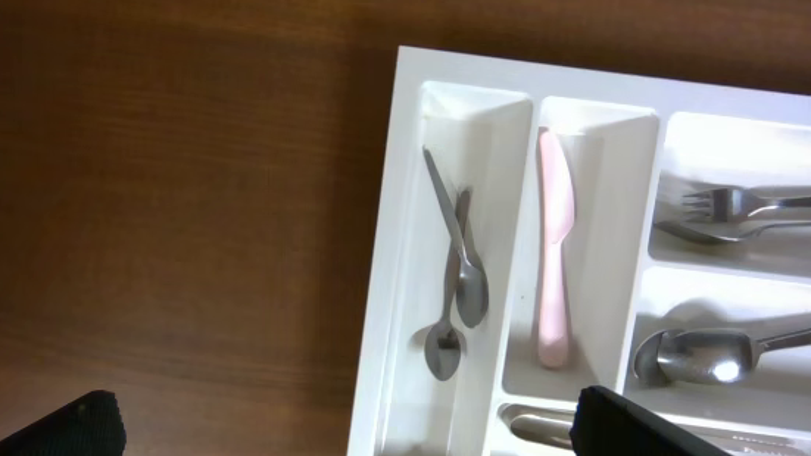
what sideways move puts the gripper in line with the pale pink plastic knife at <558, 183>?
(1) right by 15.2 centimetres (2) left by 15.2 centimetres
(1) right by 15.2 centimetres
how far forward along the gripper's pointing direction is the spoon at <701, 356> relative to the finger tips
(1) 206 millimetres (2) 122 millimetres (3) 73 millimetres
(1) 206 millimetres
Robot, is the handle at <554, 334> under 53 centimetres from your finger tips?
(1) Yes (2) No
(1) Yes
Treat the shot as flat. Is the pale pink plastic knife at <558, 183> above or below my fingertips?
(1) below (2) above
(2) above
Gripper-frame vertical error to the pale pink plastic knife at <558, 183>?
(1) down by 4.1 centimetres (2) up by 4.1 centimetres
(1) down by 4.1 centimetres
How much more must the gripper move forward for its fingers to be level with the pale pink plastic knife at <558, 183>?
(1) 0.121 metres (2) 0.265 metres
(2) 0.265 metres
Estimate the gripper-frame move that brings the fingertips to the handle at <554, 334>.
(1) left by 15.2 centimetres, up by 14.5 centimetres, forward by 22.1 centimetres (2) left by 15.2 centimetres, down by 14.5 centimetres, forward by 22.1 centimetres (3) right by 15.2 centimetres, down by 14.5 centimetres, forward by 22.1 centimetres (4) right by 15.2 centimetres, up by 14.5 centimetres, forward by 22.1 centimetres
(3) right by 15.2 centimetres, down by 14.5 centimetres, forward by 22.1 centimetres
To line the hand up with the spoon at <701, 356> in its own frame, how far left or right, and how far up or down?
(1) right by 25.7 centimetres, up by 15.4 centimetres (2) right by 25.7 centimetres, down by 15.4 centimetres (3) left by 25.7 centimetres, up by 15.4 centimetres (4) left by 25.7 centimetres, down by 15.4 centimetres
(2) right by 25.7 centimetres, down by 15.4 centimetres
